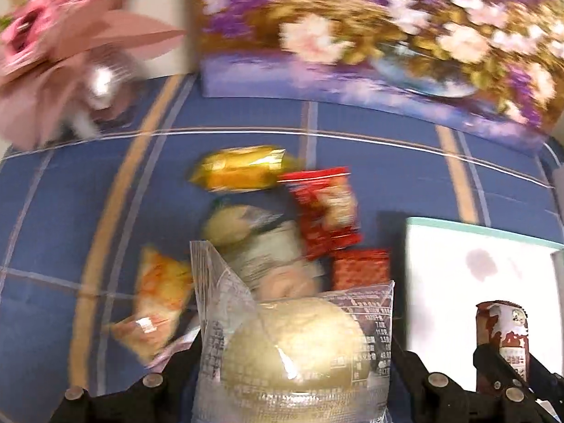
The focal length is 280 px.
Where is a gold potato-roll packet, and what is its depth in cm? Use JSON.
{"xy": [238, 169], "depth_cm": 25.9}
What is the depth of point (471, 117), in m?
0.33
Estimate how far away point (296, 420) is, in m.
0.08
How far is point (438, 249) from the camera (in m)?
0.28
